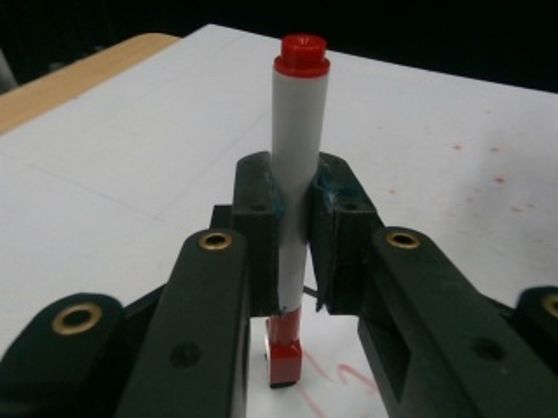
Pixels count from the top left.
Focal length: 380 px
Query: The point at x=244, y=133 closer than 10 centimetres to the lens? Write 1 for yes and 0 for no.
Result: 0
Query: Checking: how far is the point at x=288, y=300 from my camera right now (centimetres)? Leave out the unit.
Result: 10.9
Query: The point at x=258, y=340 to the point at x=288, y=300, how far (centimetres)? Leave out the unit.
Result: 5.6
